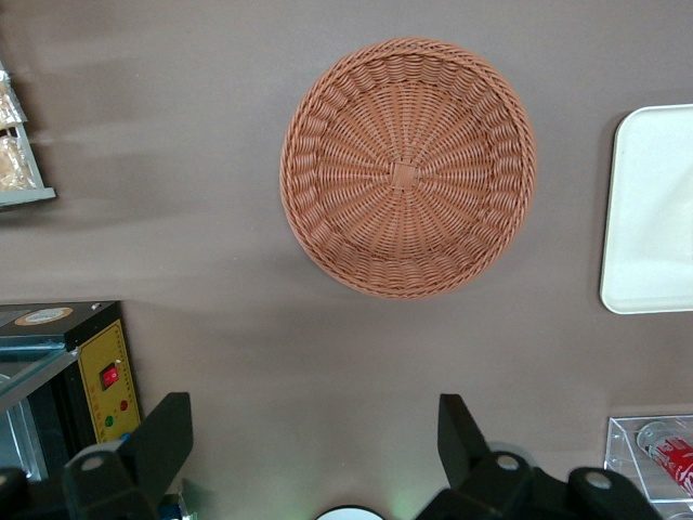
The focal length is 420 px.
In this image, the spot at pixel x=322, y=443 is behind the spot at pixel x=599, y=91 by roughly 13.6 centimetres.
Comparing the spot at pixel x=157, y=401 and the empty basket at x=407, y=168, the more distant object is the spot at pixel x=157, y=401.
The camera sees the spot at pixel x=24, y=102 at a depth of 52.4 centimetres.
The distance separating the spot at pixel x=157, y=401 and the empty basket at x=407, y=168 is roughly 49.6 centimetres.
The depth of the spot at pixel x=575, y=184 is 53.3 centimetres.
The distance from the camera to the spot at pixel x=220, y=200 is 55.0 centimetres.
